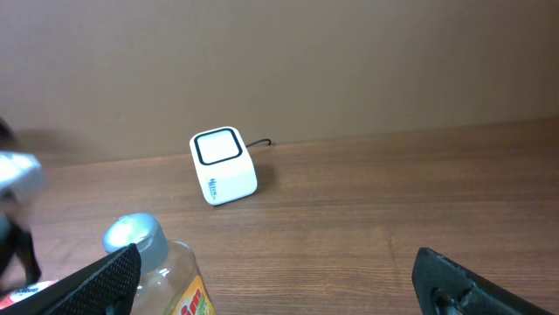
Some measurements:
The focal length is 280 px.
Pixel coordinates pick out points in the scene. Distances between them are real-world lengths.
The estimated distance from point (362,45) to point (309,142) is 8.6 inches.
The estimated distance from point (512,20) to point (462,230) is 15.5 inches.
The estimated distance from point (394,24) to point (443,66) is 4.9 inches.
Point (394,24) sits 19.7 inches from the camera.
